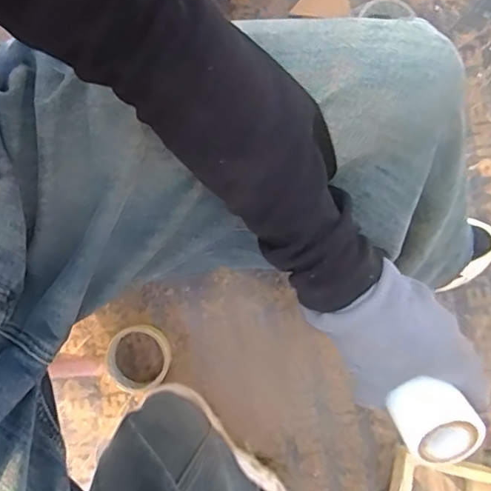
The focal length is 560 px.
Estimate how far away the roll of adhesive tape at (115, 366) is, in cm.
77.0
